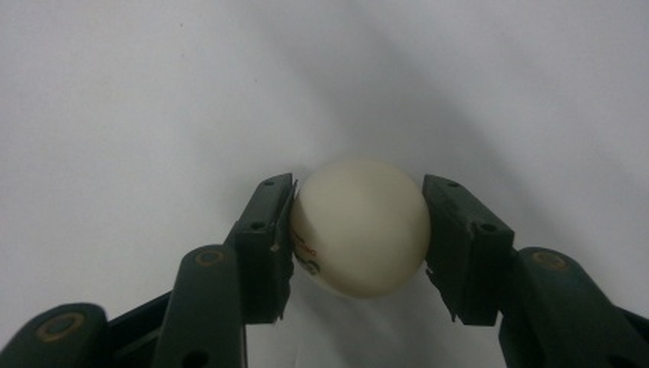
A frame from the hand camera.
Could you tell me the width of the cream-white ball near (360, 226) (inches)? Approximately 1.3 in
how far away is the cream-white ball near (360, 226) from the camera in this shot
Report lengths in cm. Approximately 7.2 cm
